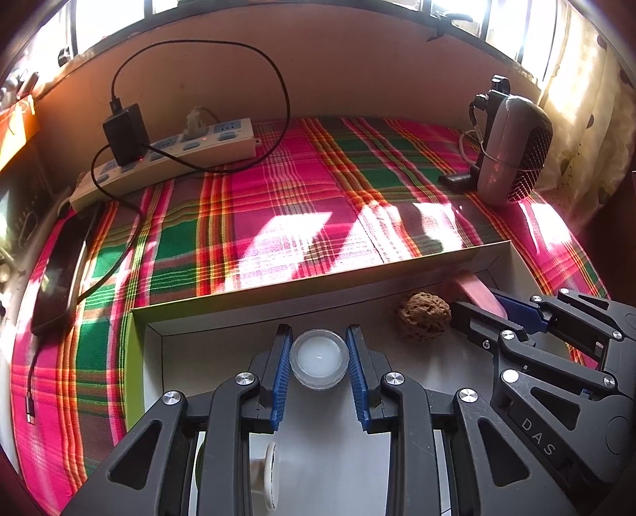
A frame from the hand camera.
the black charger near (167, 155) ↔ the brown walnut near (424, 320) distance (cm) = 27.0
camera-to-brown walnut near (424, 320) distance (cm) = 11.2
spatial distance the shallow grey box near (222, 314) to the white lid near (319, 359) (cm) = 5.3
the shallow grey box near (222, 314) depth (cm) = 11.5
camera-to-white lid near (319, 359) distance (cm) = 10.6
